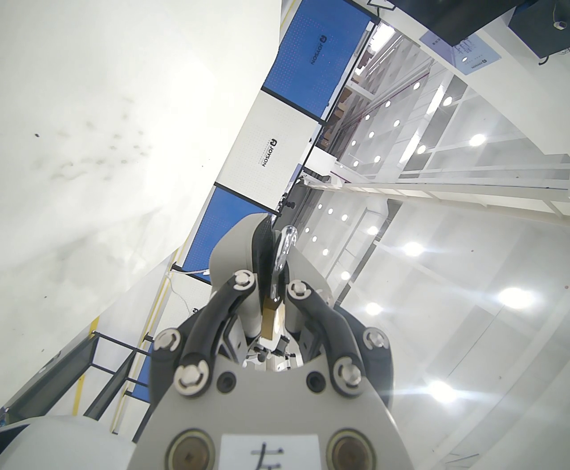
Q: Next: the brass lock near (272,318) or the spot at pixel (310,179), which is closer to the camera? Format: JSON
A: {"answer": "brass lock near (272,318)"}
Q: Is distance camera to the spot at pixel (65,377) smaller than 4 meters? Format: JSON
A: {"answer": true}
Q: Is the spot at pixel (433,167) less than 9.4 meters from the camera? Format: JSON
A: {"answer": true}
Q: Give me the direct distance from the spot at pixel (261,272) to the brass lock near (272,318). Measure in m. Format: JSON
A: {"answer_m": 0.03}
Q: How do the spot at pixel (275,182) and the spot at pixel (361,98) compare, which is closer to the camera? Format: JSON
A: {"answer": "spot at pixel (275,182)"}
